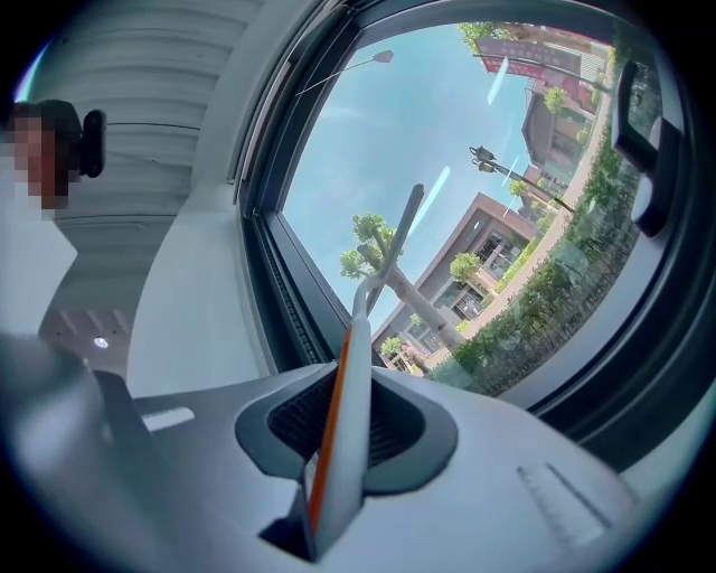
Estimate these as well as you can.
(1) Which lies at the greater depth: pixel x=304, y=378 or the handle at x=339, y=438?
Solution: Pixel x=304, y=378.
